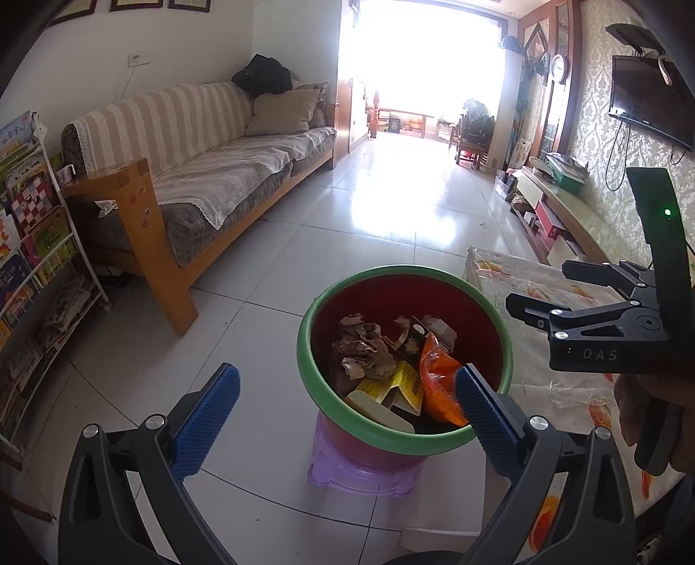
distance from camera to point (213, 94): 1133 mm
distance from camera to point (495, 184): 2123 mm
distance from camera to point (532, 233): 1375 mm
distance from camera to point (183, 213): 666 mm
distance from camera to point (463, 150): 2650 mm
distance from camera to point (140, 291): 926 mm
